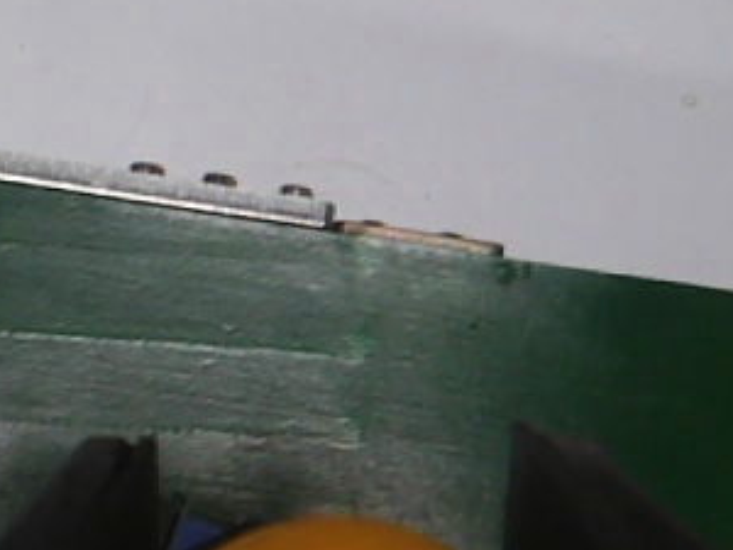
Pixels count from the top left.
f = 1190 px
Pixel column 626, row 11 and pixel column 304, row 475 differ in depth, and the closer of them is pixel column 304, row 475.
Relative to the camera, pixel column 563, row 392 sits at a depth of 221 mm.
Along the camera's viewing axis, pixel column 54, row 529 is 100 mm out.
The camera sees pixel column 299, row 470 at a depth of 209 mm.
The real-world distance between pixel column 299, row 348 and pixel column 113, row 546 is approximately 107 mm.
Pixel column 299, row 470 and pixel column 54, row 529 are 110 mm apart.
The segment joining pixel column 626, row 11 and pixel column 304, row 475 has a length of 170 mm.
